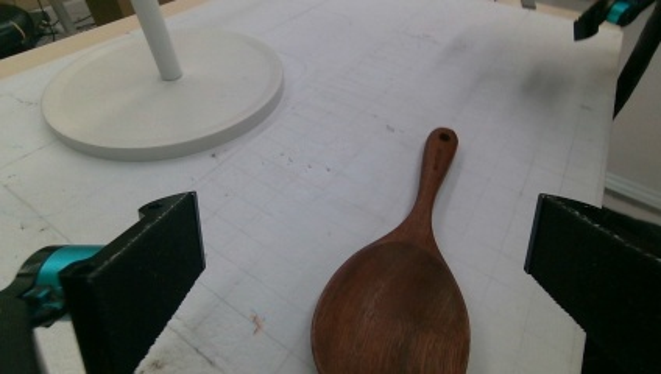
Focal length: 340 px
In this photo, does pixel (133, 120) lie less than 390 mm from the point the shot was taken from? Return a boolean.
true
In this photo, does pixel (290, 354) lie less than 300 mm from the point the shot was taken from? Return a boolean.
true
In this photo, does pixel (420, 328) lie less than 250 mm from the point the shot was taken from? Return a boolean.
true
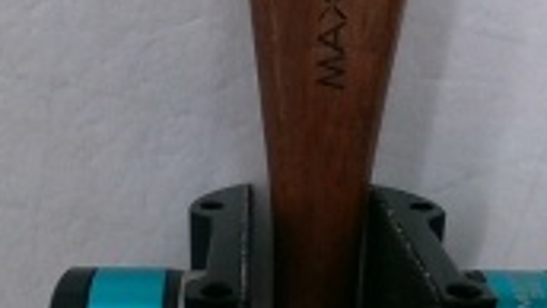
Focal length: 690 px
In this photo, does pixel (281, 96) lie less than 100 mm from the point the shot was taken from? Return a boolean.
true
In this photo, does pixel (49, 49) lie less than 200 mm from the point the shot was taken from? Return a boolean.
true
In this photo, does pixel (370, 252) lie less than 200 mm from the point the shot was taken from? Return a boolean.
true
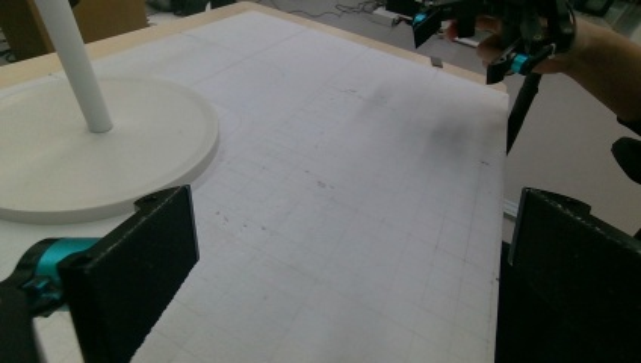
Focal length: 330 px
In this photo, does pixel (304, 18) lie less than 1300 mm from the point the shot was taken from? Return a boolean.
true
In this photo, does pixel (186, 288) lie less than 300 mm from the point the shot was taken from? Return a boolean.
true
In this photo, does pixel (377, 294) lie less than 100 mm from the point the shot was taken from? Return a boolean.
false
